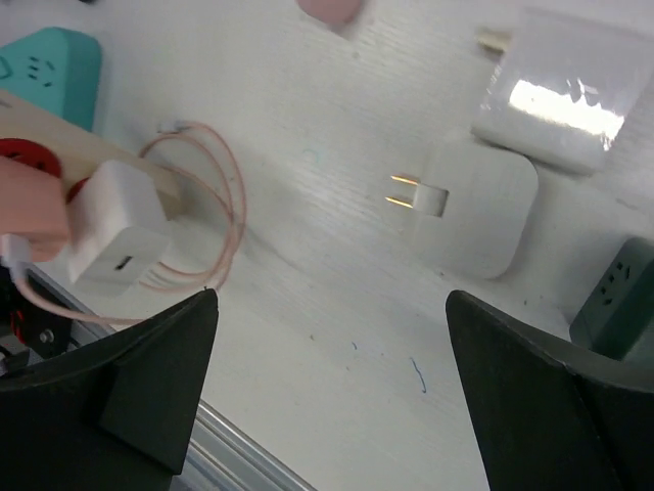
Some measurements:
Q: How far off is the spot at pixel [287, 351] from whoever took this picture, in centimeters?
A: 28.7 cm.
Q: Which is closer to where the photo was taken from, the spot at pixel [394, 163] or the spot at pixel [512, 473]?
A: The spot at pixel [512, 473].
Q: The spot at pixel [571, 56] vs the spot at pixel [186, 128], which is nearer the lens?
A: The spot at pixel [571, 56].
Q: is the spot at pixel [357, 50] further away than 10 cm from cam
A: Yes.
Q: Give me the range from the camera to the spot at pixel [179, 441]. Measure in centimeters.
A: 11.4 cm.
